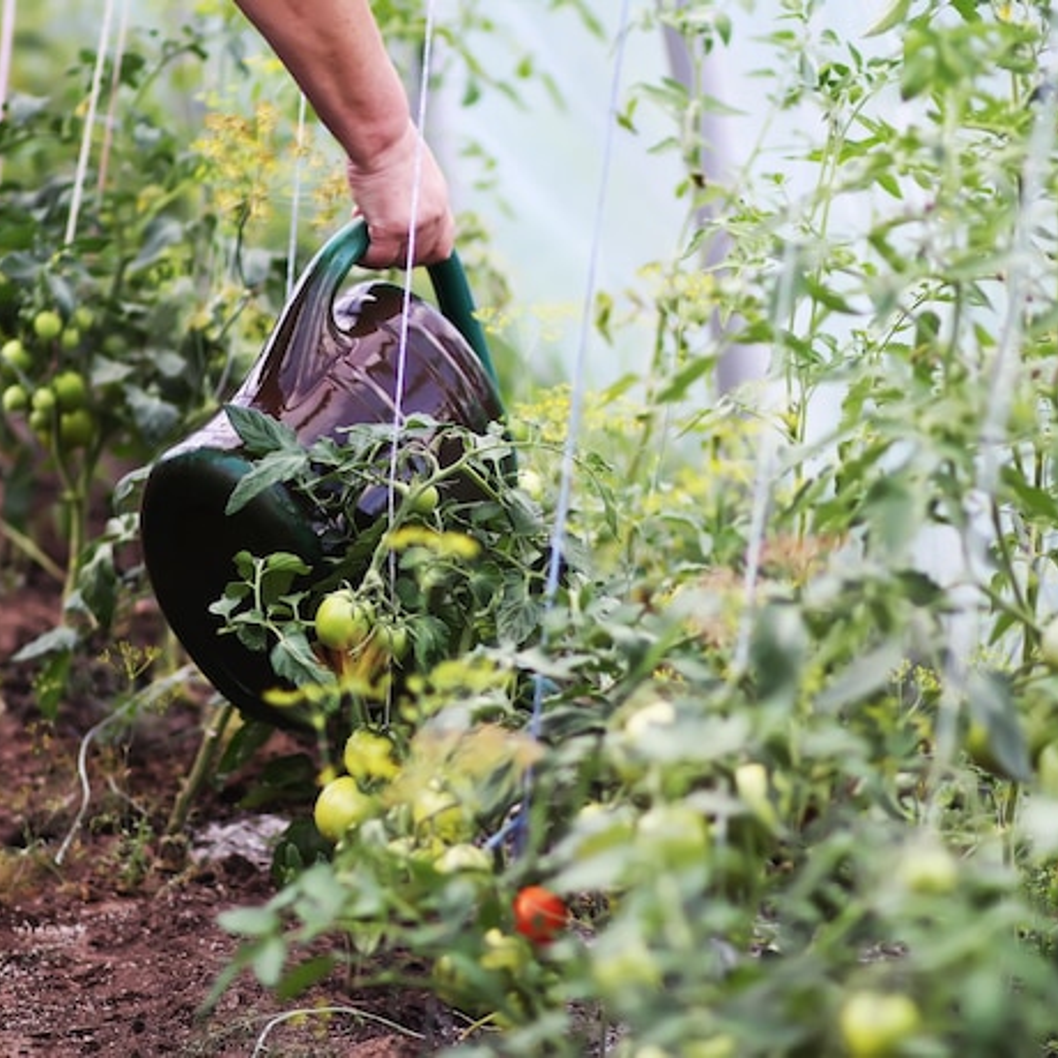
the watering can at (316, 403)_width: 0.20 m
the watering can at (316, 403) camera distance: 2.13 m
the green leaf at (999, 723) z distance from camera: 1.63 m
